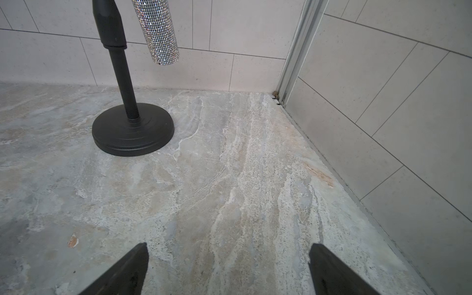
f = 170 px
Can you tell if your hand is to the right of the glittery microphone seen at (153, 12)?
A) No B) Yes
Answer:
B)
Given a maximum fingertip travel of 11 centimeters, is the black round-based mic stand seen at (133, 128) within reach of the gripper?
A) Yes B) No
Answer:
B)
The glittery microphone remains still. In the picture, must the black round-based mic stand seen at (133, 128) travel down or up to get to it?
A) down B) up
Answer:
B)
